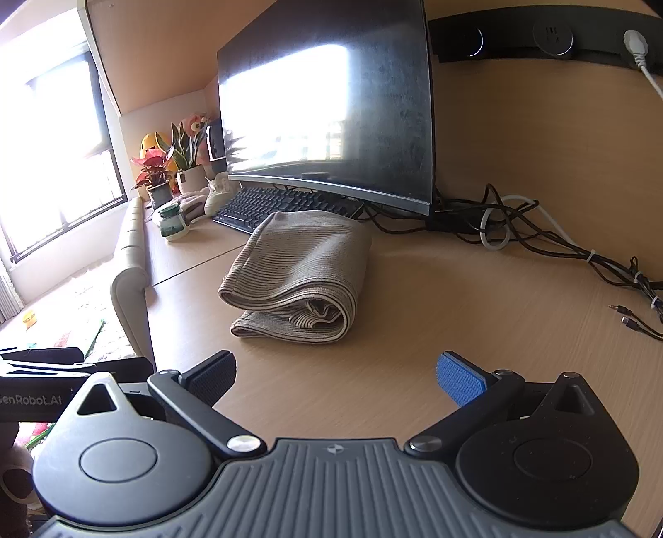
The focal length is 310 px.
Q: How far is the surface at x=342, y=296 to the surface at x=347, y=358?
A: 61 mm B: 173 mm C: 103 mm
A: A
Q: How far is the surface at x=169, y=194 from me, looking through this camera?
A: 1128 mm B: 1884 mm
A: A
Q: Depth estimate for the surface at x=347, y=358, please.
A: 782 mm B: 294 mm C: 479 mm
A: B
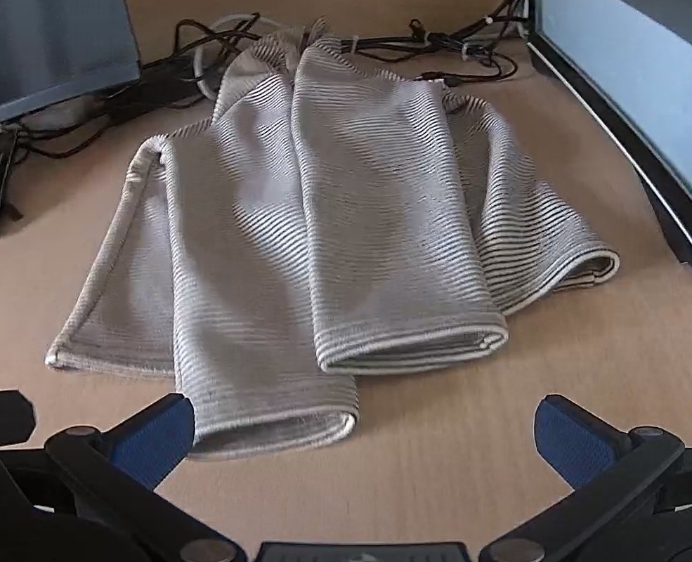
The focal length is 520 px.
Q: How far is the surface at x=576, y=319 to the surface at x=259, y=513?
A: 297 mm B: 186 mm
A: B
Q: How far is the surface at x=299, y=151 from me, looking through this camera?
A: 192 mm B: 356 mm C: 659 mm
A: B
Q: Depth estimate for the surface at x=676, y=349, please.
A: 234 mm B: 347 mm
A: A
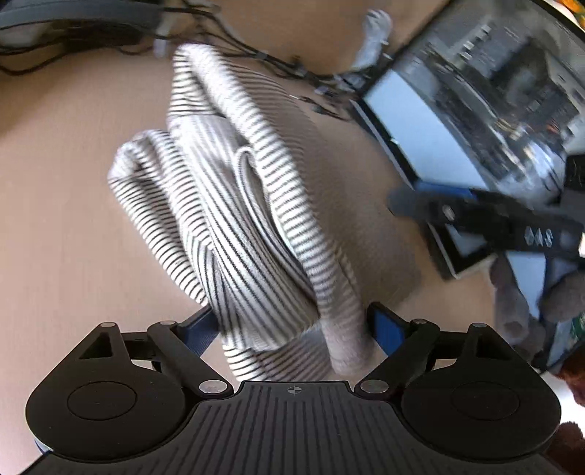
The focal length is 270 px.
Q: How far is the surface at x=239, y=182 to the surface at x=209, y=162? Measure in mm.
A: 19 mm.
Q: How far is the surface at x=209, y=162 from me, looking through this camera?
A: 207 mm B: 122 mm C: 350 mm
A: B
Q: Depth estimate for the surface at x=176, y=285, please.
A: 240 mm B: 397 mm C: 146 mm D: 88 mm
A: C
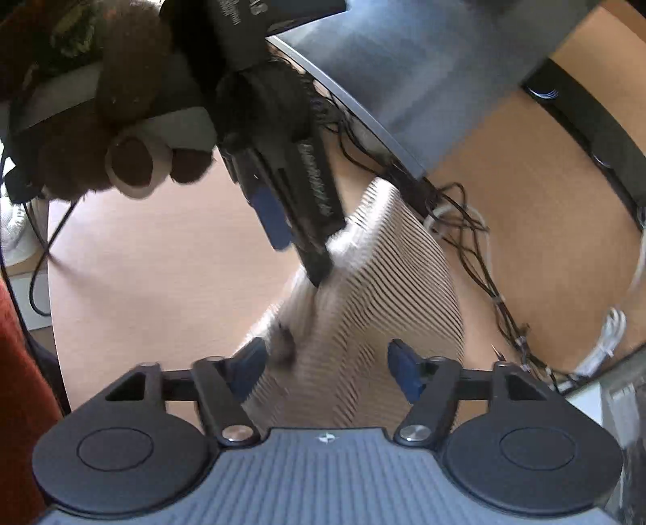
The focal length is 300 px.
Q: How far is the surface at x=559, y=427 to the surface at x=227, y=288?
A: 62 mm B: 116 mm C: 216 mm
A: C
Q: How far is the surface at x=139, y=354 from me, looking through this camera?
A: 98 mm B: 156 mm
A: B
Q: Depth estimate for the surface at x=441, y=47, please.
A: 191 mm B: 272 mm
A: B
